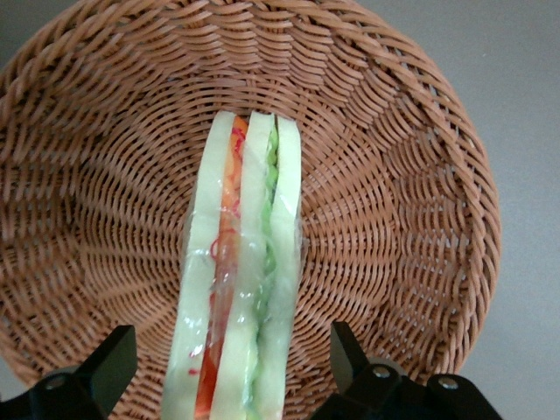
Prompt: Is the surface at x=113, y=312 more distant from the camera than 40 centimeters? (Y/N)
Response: N

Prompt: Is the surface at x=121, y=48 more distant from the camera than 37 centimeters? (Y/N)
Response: N

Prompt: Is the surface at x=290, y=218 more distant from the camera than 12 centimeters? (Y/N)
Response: Y

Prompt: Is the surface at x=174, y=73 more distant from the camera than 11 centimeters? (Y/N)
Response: Y

